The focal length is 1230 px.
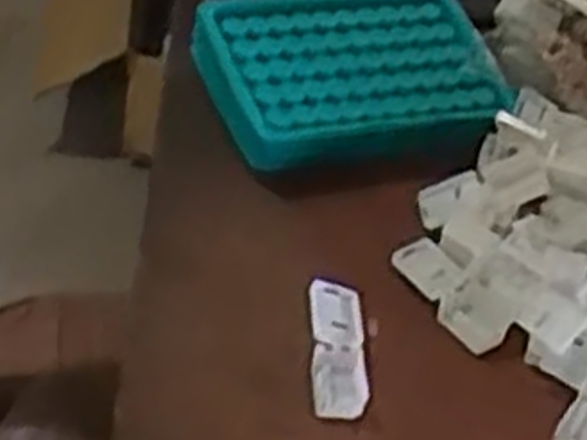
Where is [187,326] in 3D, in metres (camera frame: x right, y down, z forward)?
(-0.041, 0.041, 0.479)

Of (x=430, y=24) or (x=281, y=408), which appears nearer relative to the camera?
(x=281, y=408)

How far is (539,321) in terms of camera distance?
1.548 feet

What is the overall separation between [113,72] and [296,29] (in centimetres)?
113.4

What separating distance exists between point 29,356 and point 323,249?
2.022 ft

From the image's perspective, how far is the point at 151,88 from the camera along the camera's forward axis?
63.75 inches

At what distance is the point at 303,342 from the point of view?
472 millimetres

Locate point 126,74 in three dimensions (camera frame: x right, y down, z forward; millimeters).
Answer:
(-225, -196, 1666)

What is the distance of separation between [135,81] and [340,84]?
1108 mm

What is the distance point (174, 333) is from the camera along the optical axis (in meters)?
0.479

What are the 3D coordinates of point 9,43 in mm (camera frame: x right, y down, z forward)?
(-436, -271, 1905)

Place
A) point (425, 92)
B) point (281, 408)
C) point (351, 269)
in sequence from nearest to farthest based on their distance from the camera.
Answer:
point (281, 408)
point (351, 269)
point (425, 92)

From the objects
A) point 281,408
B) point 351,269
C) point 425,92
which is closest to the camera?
point 281,408

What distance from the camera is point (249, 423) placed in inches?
17.75

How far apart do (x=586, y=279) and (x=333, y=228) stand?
0.351 feet

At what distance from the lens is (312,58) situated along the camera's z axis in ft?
1.925

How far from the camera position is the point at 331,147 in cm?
55.1

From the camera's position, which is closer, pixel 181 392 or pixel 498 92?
pixel 181 392

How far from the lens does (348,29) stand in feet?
1.982

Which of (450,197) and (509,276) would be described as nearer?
(509,276)

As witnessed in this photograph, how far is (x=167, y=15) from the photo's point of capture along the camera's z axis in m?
1.829

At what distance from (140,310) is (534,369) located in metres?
0.157

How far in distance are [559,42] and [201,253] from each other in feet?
0.632
